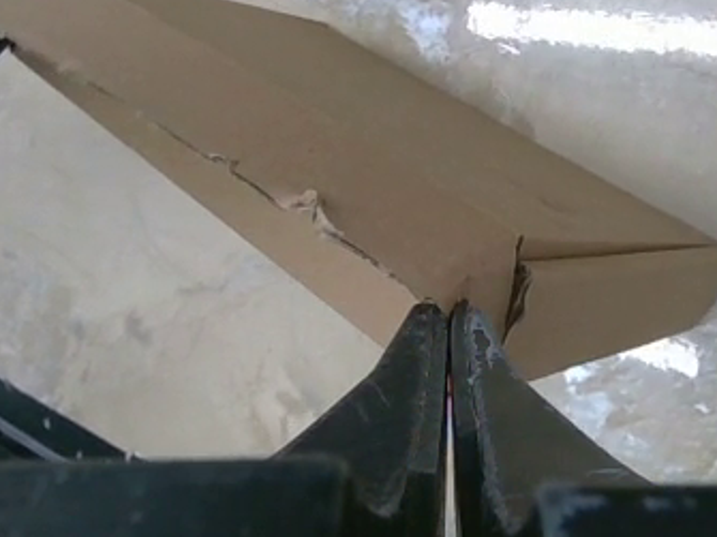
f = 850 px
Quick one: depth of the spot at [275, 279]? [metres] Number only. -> 0.396
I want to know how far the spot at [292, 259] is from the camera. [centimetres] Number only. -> 18.9
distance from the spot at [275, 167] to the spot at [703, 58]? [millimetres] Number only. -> 154
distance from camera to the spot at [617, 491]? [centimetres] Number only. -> 3.3
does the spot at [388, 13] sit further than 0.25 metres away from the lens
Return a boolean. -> true
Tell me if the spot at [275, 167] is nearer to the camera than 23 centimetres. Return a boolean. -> true
